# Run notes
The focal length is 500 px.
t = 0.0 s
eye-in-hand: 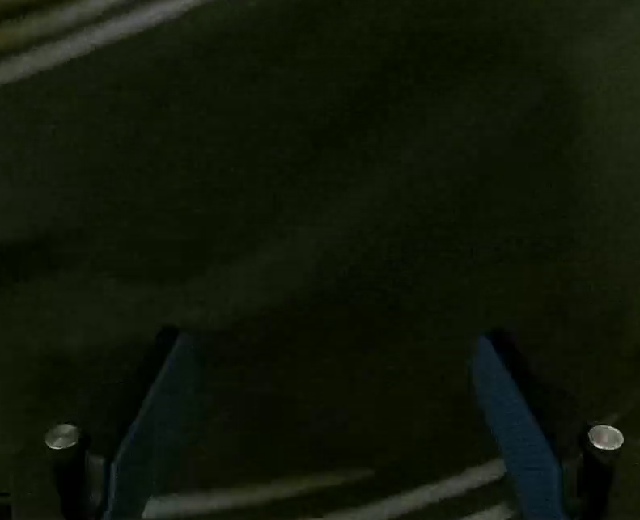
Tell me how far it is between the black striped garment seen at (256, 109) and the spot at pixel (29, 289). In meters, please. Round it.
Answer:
Approximately 0.08m.
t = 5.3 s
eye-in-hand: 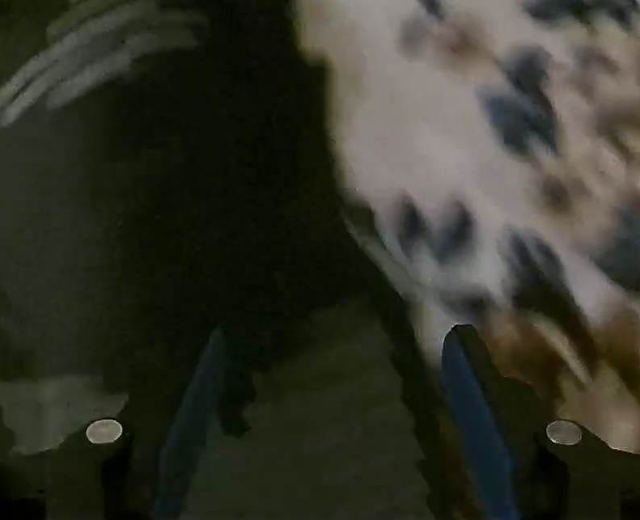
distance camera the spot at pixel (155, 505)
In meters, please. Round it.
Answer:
Approximately 0.07m.
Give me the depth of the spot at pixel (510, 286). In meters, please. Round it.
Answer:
Approximately 0.22m.
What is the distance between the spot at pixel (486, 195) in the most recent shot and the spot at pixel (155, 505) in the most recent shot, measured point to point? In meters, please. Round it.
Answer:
Approximately 0.19m.
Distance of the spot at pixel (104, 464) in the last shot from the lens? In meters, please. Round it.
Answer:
Approximately 0.07m.
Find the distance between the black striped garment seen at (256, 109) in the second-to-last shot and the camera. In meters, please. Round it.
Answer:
Approximately 0.12m.
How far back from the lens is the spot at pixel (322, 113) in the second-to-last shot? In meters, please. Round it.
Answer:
Approximately 0.12m.
